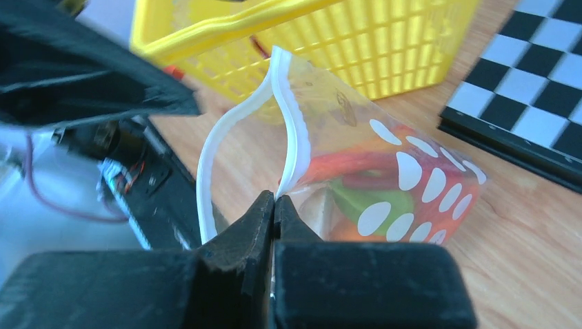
> please estimate depth for the white zipper located at <293, 123>
Reply in plain English.
Seen from the camera, the white zipper located at <293, 123> lies at a depth of 13.6 centimeters.
> Camera distance of point <477, 69>? Reply in plain English.
The z-distance from the camera to point <477, 69> is 34.6 centimeters.
> Need depth of point <565, 76> from the camera. Reply in plain English.
The camera is separated from point <565, 76> by 31.1 centimeters.
> Who's closer to the camera, point <420, 91> or point <560, 137>? Reply in plain English.
The nearer to the camera, of point <420, 91> and point <560, 137>, is point <560, 137>.
